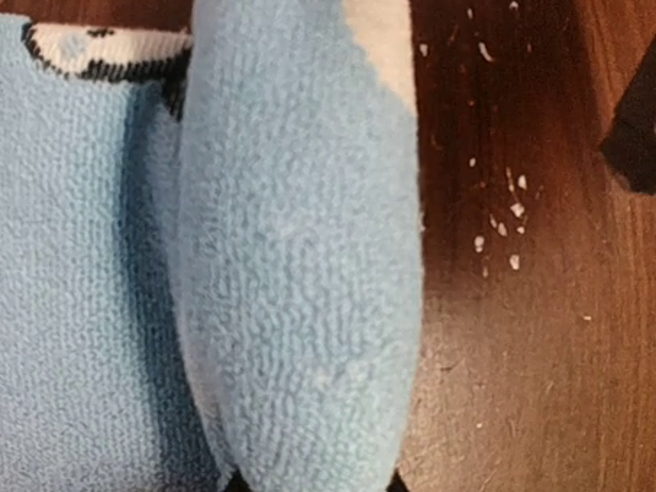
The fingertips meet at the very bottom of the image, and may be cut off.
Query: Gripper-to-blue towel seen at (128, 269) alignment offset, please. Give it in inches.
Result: 1.4 inches to the left, then 1.6 inches up
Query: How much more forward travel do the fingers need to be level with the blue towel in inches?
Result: 0.6 inches
